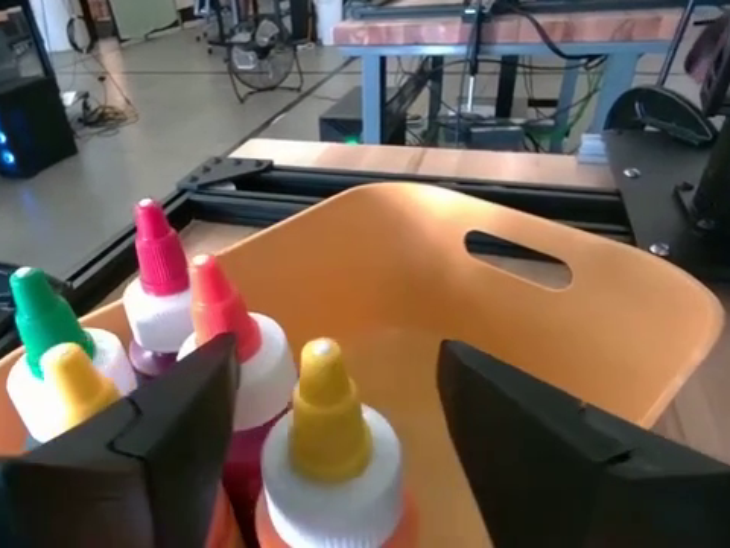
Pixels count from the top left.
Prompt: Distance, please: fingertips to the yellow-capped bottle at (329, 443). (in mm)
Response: 29 mm.

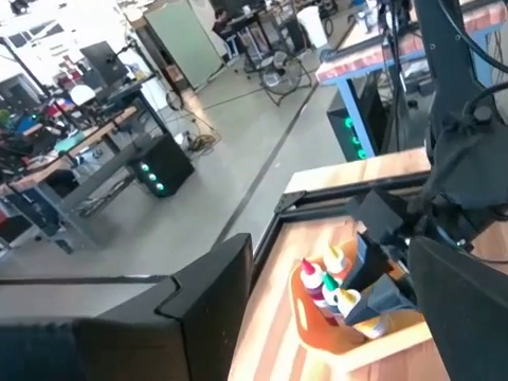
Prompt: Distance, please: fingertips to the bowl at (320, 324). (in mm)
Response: 347 mm.

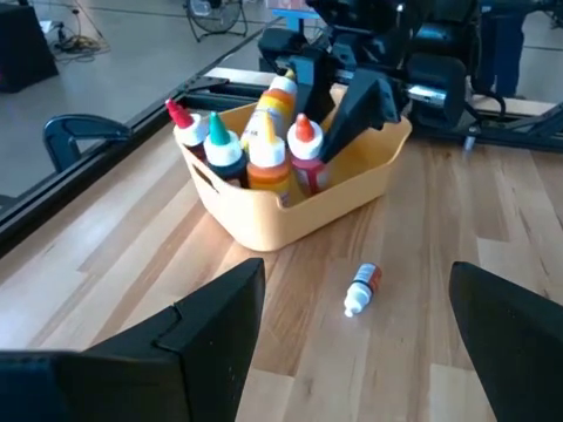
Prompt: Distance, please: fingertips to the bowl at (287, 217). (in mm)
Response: 212 mm.

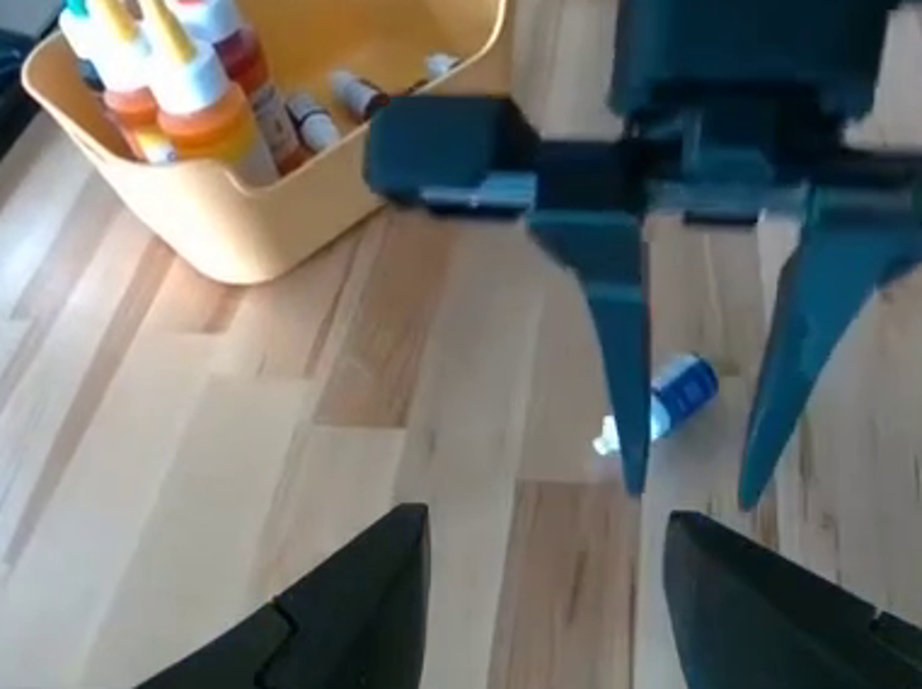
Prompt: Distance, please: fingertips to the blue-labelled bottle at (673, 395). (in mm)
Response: 175 mm.

